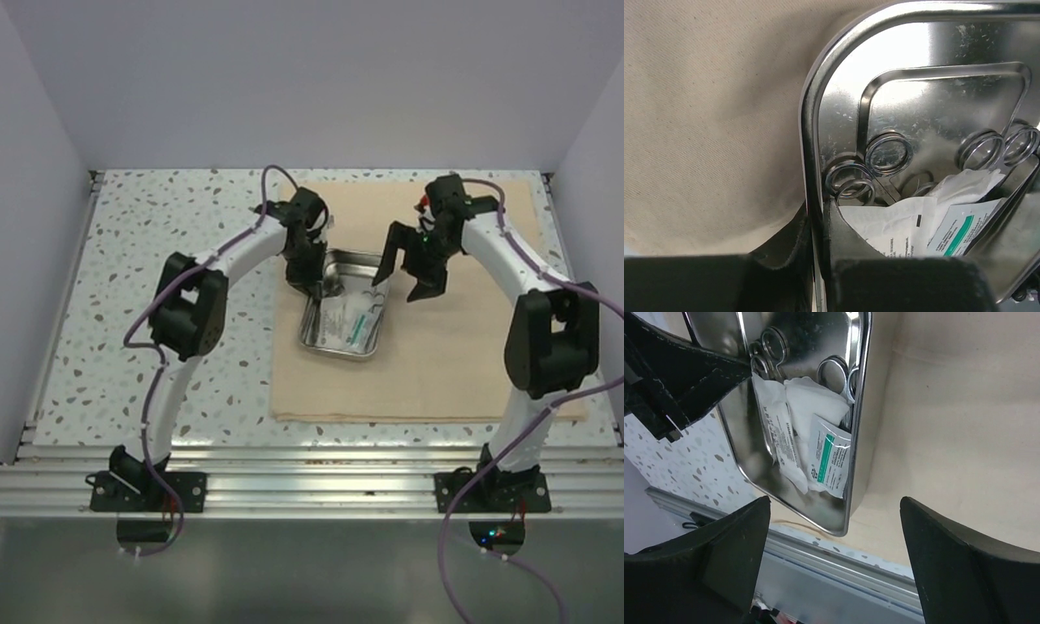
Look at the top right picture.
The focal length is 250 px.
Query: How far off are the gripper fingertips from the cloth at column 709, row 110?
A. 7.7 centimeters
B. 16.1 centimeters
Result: A
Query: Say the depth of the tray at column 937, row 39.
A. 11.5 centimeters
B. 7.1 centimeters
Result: A
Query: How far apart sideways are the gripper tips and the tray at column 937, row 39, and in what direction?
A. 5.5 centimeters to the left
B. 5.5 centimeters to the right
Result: B
